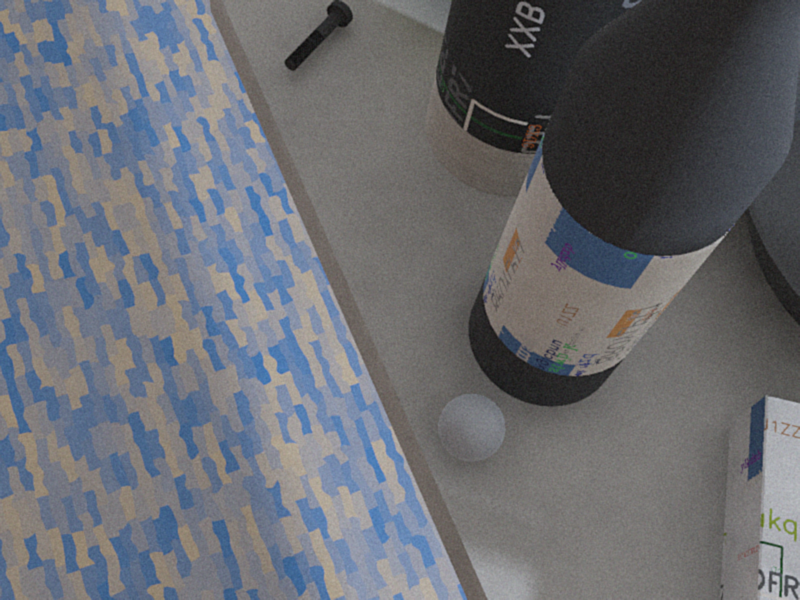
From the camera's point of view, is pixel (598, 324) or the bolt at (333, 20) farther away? bolt at (333, 20)
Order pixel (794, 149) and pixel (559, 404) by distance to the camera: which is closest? pixel (559, 404)
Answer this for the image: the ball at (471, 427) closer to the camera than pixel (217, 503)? Yes.
